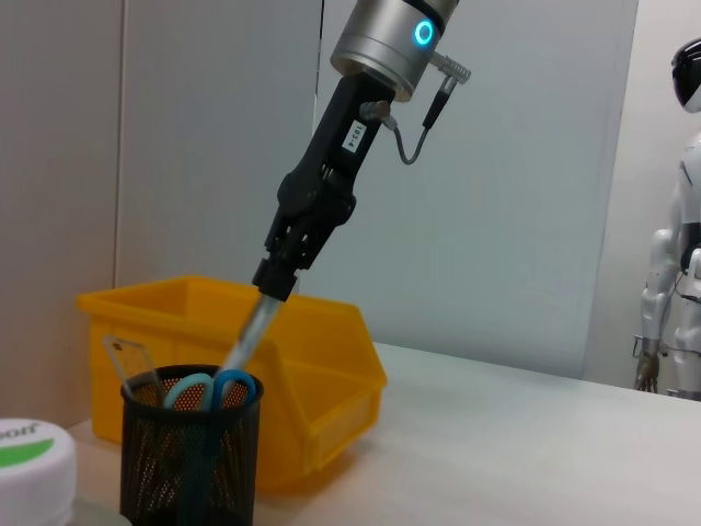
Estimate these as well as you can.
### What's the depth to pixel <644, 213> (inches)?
Approximately 98.0 in.

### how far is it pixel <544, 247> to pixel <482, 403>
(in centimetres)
Approximately 25.4 cm.

